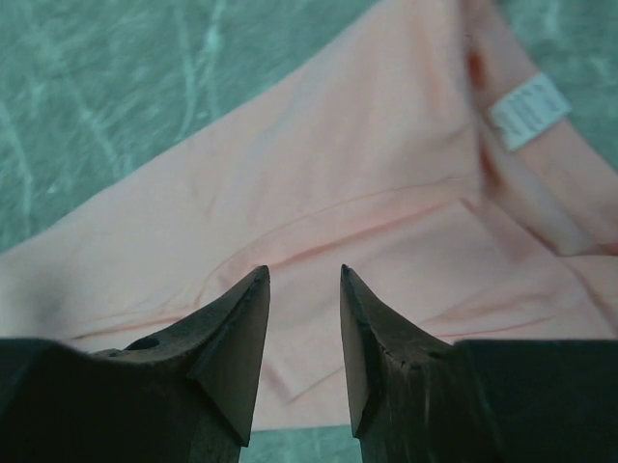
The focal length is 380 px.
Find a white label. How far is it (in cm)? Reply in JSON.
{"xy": [535, 105], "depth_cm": 18.8}
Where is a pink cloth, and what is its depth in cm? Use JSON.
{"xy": [368, 164], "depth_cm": 21.6}
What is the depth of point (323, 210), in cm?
24.4
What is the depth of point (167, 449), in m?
0.061
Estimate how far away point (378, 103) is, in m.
0.204
